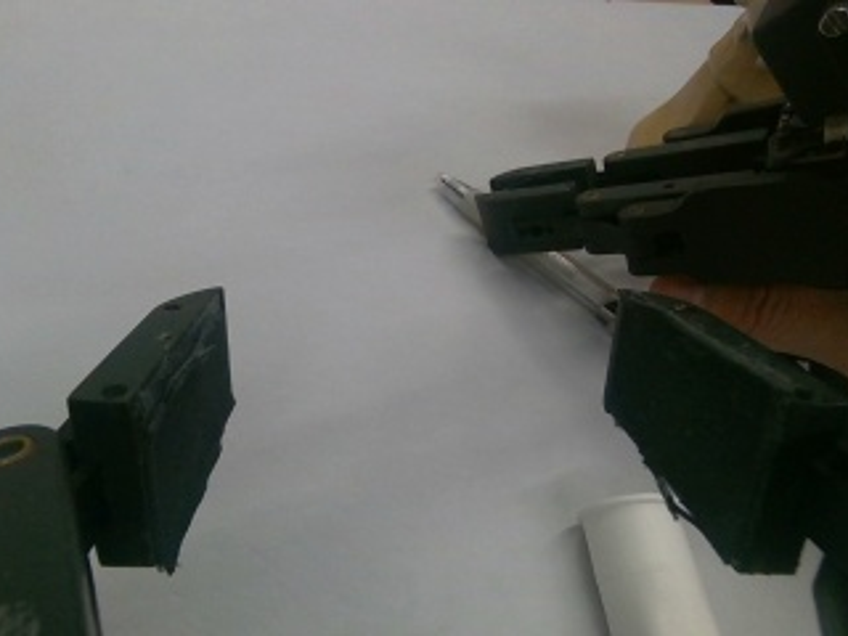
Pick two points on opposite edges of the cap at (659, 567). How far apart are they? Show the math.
Physical size ≈ 2.3 cm
Edge pixels: (598, 585), (693, 558)
Size in the image = √((693 - 598)² + (585 - 558)²) = 99 px
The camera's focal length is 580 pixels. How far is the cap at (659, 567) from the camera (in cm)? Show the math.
Distance from the camera = focal length × physical size / size in the image = 580 × 2.3 / 99 = 13.5 cm
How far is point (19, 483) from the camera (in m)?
0.06
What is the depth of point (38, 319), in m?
0.16
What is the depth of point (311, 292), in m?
0.19
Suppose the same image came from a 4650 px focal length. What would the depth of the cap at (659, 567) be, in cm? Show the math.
Distance from the camera = focal length × physical size / size in the image = 4650 × 2.3 / 99 = 108.0 cm
